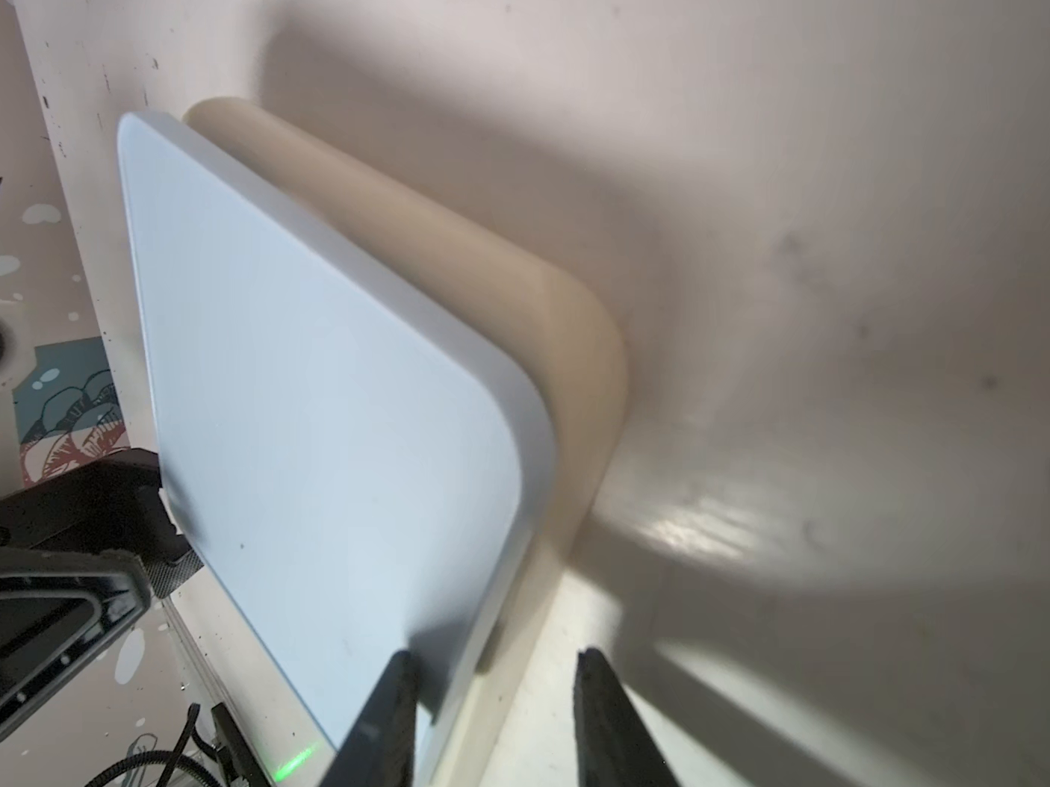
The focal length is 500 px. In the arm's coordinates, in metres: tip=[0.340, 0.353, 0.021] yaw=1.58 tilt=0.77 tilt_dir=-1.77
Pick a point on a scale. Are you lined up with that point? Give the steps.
Scale: at (317, 377)
Going straight down, the gripper lands at: (497, 673)
Gap right in the image ≈ -0.029 m
Gap up in the image ≈ 0.051 m
Image right, in the arm's axes = (cos(yaw), sin(yaw)) = (cos(1.58), sin(1.58)) = (-0.009, 1.000)
Image up, in the arm's axes = (-sin(yaw), cos(yaw)) = (-1.000, -0.009)
Move = gap right × image right + gap up × image up = -0.029 × (-0.009, 1.000) + 0.051 × (-1.000, -0.009) = (-0.051, -0.029) m
New position = tip + move = (0.340, 0.353) + (-0.051, -0.029) = (0.289, 0.324) m
Distance to move = √((-0.051)² + (-0.029)²) = 0.059 m
Lined up (within 0.02 m)? 0.059 ≥ 0.02, so no
